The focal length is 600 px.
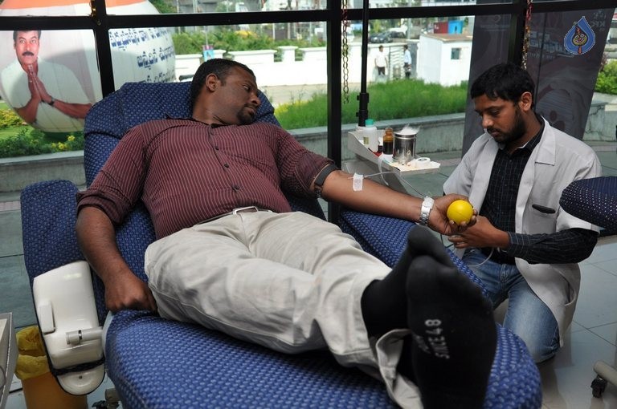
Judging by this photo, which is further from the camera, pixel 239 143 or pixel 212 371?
pixel 239 143

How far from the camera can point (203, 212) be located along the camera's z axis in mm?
1760

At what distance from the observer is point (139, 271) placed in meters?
1.71

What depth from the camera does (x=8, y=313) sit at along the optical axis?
1620 millimetres

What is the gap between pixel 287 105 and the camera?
9.78 ft

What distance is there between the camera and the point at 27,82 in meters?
2.23

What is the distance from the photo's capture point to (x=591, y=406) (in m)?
1.87

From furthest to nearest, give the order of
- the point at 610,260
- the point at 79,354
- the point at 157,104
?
the point at 610,260 → the point at 157,104 → the point at 79,354

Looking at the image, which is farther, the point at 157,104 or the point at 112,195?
the point at 157,104

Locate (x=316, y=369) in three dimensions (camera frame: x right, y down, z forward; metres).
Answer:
(0.02, 0.34, 1.22)

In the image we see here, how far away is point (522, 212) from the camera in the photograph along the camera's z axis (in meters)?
1.94

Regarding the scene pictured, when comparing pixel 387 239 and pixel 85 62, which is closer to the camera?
pixel 387 239

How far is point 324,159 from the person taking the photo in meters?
1.99

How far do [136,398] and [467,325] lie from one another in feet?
2.05

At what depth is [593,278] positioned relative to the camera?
270 centimetres

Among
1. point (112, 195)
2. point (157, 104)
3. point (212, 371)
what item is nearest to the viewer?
point (212, 371)

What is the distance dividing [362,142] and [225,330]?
1068mm

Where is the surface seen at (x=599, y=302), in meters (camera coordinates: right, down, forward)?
(1.21, 0.41, 2.49)

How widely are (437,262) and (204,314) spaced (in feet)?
1.98

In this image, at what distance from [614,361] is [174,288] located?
1591mm

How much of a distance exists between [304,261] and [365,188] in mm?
491

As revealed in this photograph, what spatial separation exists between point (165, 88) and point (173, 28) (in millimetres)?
269

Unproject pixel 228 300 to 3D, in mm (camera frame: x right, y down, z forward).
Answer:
(-173, 208, 1297)
